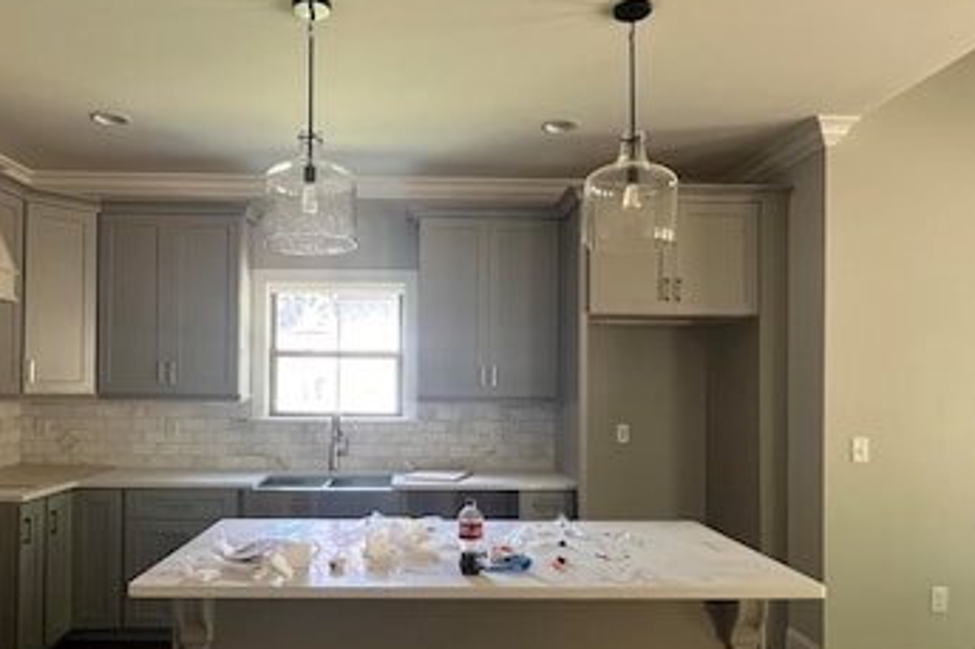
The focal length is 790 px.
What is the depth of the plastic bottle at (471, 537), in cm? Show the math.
Endpoints: (471, 499), (471, 576)
Real size ≈ 24.8 cm
Apparent size = 576 − 499 = 77 px
Distance = focal length × real size / apparent size = 790 × 24.8 / 77 = 254.4 cm
